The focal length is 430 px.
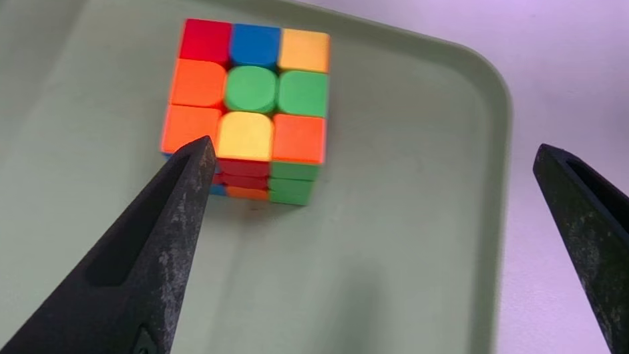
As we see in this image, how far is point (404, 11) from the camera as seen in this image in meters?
0.246

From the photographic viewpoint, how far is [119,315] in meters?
0.071

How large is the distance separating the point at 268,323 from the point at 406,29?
0.173 m

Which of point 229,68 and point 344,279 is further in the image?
point 344,279

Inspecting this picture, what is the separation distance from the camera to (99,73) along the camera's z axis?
0.216 metres

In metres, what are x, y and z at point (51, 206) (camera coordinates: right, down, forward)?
(-0.114, 0.013, 0.195)

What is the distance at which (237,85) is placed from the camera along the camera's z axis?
15.8cm

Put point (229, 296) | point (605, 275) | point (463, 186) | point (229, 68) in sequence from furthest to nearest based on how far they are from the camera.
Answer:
point (463, 186)
point (229, 296)
point (229, 68)
point (605, 275)

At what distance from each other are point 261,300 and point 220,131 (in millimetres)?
79

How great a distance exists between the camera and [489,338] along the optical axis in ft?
0.619

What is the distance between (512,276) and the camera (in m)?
0.203

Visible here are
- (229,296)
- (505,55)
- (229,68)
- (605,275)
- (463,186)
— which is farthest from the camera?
(505,55)

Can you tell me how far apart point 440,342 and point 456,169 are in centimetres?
8.4

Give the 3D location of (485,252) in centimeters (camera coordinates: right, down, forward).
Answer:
(8.3, 3.6, 20.3)

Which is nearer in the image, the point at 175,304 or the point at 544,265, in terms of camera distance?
the point at 175,304

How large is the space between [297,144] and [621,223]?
3.91 inches

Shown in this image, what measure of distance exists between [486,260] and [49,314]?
0.181m

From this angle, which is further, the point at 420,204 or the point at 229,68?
the point at 420,204

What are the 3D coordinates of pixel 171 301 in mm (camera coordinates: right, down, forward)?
(-29, 26, 91)

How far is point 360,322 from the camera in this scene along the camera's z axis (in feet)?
0.623

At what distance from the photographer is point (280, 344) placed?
185 mm

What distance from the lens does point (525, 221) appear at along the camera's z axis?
0.212 meters

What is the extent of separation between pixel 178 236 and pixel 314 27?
6.69 inches
